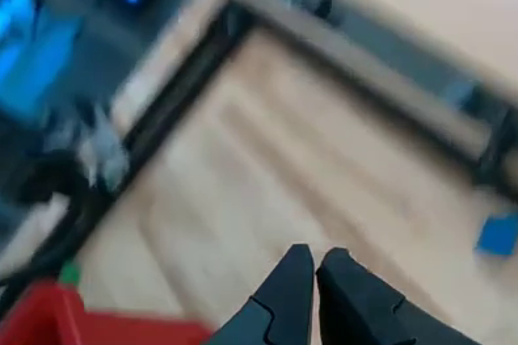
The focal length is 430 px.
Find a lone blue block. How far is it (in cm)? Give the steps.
Pixel: (502, 235)
Edge pixels: (494, 255), (506, 213)
Apparent span = sqrt((506 - 494)**2 + (255 - 213)**2) = 44 px
Actual span ~ 3.6 cm
Distance from the camera = focal length * actual span / apparent span = 430 * 3.6 / 44 = 35.2 cm
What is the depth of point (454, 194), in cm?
39.4
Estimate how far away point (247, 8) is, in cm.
62.0
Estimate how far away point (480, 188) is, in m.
0.38
